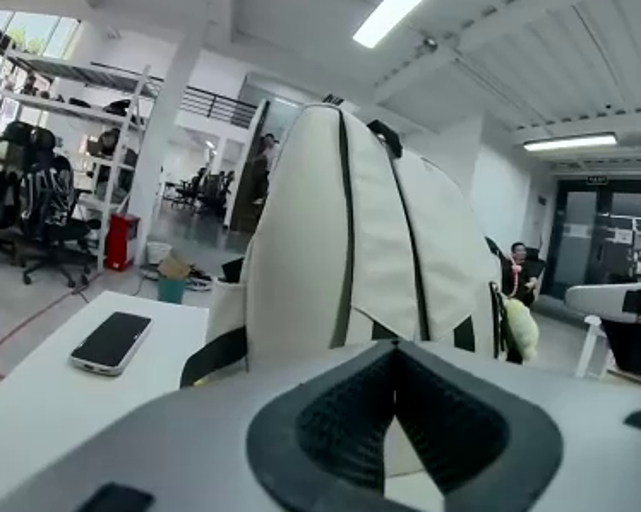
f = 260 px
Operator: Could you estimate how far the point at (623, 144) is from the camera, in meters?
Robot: 1.655 m
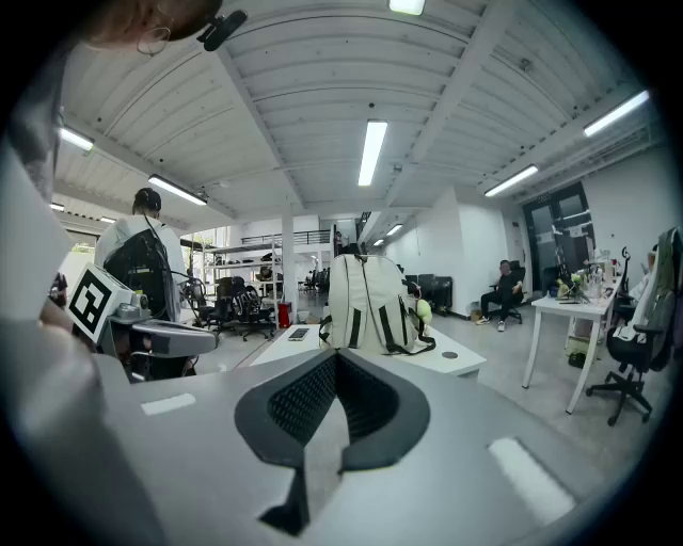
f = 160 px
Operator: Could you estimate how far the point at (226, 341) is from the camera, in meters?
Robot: 2.310 m
